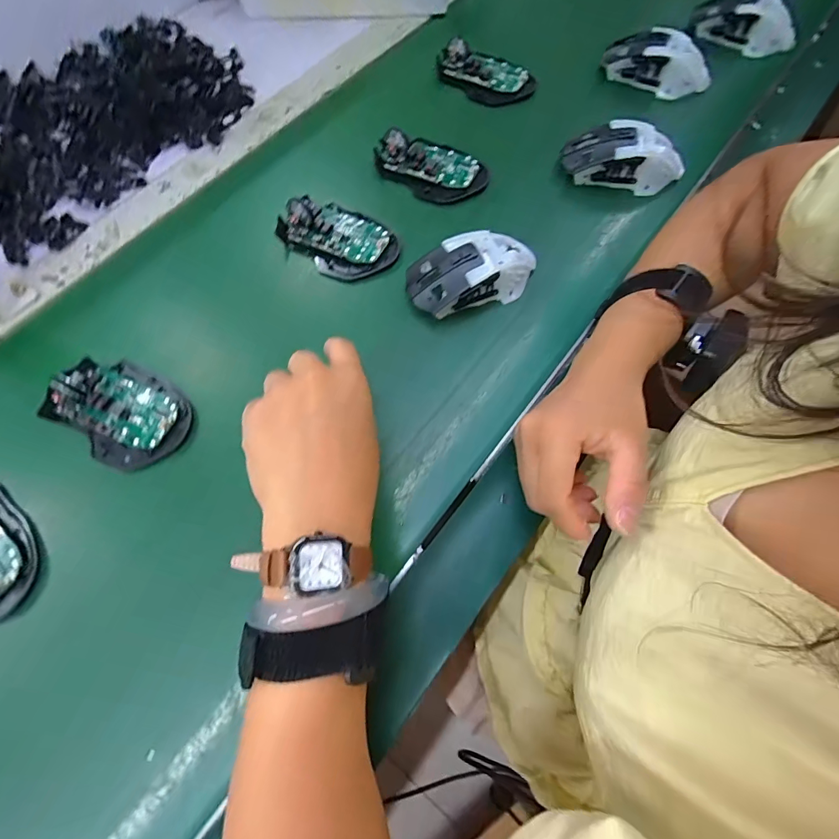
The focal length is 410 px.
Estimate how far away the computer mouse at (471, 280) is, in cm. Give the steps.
Edges: (405, 287), (535, 257)
Actual size ≈ 11.2 cm
Apparent size = √((535 − 405)² + (287 − 257)²) = 133 px
Depth = focal length × actual size / apparent size = 410 × 11.2 / 133 = 34.5 cm
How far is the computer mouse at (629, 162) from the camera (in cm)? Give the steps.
Edges: (562, 149), (684, 172)
Actual size ≈ 12.0 cm
Apparent size = √((684 − 562)² + (172 − 149)²) = 124 px
Depth = focal length × actual size / apparent size = 410 × 12.0 / 124 = 39.7 cm
